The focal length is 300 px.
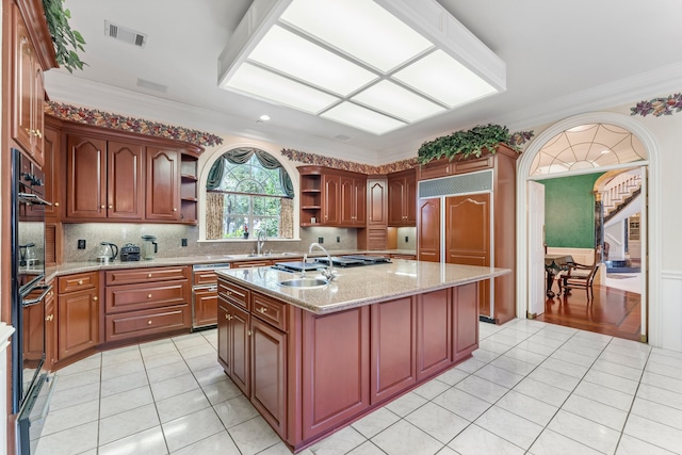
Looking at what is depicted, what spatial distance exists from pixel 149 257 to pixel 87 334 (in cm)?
104

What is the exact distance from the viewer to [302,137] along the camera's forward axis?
5.38 meters

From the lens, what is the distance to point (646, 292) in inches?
137

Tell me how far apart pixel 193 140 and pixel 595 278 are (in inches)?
357

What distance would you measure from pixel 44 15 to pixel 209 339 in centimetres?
316

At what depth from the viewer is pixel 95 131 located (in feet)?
10.9

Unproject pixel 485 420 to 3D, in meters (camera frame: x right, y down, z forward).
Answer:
(0.98, 1.31, 2.05)

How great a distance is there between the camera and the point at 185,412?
214cm

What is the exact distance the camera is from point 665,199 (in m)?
3.32

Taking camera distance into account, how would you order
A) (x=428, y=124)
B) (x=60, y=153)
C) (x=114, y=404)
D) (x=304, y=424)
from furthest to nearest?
(x=428, y=124) > (x=60, y=153) > (x=114, y=404) > (x=304, y=424)

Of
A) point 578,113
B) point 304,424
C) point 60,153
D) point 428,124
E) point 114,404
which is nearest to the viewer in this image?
point 304,424

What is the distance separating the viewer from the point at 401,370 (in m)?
2.32

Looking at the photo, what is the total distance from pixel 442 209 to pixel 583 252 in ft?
19.1

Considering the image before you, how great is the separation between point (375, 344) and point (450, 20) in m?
2.34

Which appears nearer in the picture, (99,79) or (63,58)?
(63,58)

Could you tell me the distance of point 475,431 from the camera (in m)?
1.94

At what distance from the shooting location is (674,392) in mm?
2383

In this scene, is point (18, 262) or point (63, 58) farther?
point (63, 58)

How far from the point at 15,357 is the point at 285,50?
2.28 meters

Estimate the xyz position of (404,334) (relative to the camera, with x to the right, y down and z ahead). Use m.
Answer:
(0.49, 0.82, 2.31)

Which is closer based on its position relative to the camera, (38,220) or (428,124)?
(38,220)

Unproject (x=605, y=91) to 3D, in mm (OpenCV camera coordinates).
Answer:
(3163, -1629, 3607)

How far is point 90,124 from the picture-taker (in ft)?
11.2
